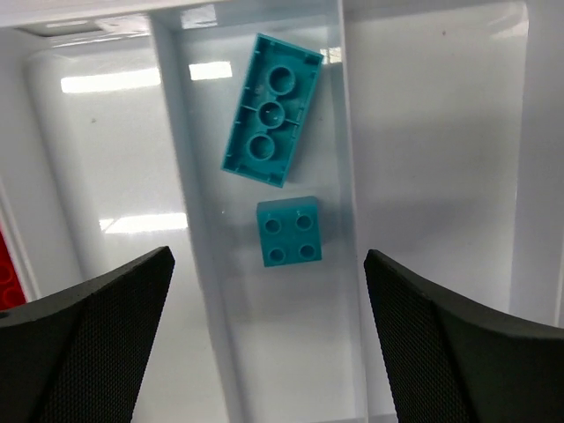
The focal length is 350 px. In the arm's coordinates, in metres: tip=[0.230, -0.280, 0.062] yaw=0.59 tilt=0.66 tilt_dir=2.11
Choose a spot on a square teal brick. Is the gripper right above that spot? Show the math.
Square teal brick: pixel (289, 231)
Going straight down, the gripper lands at: (267, 235)
Offset right in the image ≈ 0.011 m
Offset up in the image ≈ 0.002 m
Image right, in the arm's axes = (cos(yaw), sin(yaw)) = (cos(0.59), sin(0.59)) = (0.831, 0.556)
Image up, in the arm's axes = (-sin(yaw), cos(yaw)) = (-0.556, 0.831)
Move = offset right × image right + offset up × image up = 0.011 × (0.831, 0.556) + 0.002 × (-0.556, 0.831) = (0.008, 0.008) m
Goal = tip + move = (0.230, -0.280) + (0.008, 0.008) = (0.238, -0.272) m
Length of the move = √(0.008² + 0.008²) = 0.011 m
Lined up (within 0.02 m)? 0.011 < 0.02, so yes
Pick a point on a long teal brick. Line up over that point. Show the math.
Long teal brick: pixel (269, 110)
Going straight down, the gripper lands at: (267, 235)
Offset right in the image ≈ 0.001 m
Offset up in the image ≈ 0.062 m
Image right, in the arm's axes = (cos(yaw), sin(yaw)) = (cos(0.59), sin(0.59)) = (0.831, 0.556)
Image up, in the arm's axes = (-sin(yaw), cos(yaw)) = (-0.556, 0.831)
Move = offset right × image right + offset up × image up = 0.001 × (0.831, 0.556) + 0.062 × (-0.556, 0.831) = (-0.034, 0.052) m
Goal = tip + move = (0.230, -0.280) + (-0.034, 0.052) = (0.196, -0.228) m
Length of the move = √((-0.034)² + 0.052²) = 0.062 m
Lined up to begin with (within 0.02 m)? 0.062 ≥ 0.02, so no
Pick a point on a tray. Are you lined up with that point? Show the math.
Tray: pixel (182, 176)
Going straight down, the gripper lands at: (267, 235)
Offset right in the image ≈ -0.042 m
Offset up in the image ≈ 0.031 m
Image right, in the arm's axes = (cos(yaw), sin(yaw)) = (cos(0.59), sin(0.59)) = (0.831, 0.556)
Image up, in the arm's axes = (-sin(yaw), cos(yaw)) = (-0.556, 0.831)
Move = offset right × image right + offset up × image up = -0.042 × (0.831, 0.556) + 0.031 × (-0.556, 0.831) = (-0.052, 0.002) m
Goal = tip + move = (0.230, -0.280) + (-0.052, 0.002) = (0.178, -0.278) m
Length of the move = √((-0.052)² + 0.002²) = 0.052 m
Lined up (within 0.02 m)? 0.052 ≥ 0.02, so no
